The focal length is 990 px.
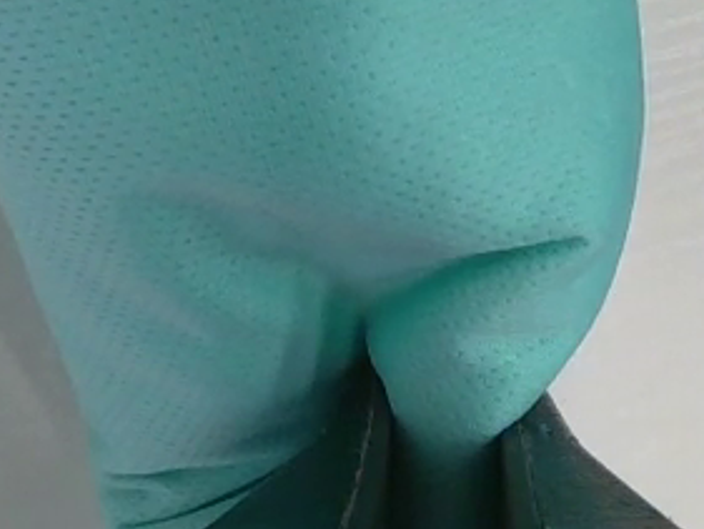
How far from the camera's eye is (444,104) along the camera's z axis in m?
0.112

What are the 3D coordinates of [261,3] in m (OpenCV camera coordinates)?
(-0.010, -0.029, 0.109)

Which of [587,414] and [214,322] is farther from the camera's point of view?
[587,414]

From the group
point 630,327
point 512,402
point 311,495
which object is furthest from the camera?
point 630,327

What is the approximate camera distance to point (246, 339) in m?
0.124

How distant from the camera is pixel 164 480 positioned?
0.458 feet

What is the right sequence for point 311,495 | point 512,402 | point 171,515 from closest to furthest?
1. point 311,495
2. point 512,402
3. point 171,515

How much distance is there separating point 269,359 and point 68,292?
2.6 cm

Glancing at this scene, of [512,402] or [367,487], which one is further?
[512,402]

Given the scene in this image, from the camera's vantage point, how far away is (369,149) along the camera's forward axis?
0.112 meters

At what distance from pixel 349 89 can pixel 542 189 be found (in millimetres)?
27

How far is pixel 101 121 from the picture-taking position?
4.53 inches

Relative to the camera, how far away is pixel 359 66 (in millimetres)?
109

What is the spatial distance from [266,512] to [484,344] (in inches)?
1.52

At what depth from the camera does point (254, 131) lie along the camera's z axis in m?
0.113

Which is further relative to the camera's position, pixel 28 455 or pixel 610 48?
pixel 28 455

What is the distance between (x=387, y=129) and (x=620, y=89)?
0.116ft

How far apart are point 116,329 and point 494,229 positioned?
0.049 m

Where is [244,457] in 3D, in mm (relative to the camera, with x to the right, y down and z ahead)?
(-14, 26, 135)

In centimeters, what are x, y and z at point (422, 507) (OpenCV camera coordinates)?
(0.9, 3.0, 11.9)

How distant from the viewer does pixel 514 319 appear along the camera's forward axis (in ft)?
0.388

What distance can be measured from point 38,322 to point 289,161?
52 millimetres

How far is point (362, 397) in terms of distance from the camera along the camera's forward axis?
12.6cm
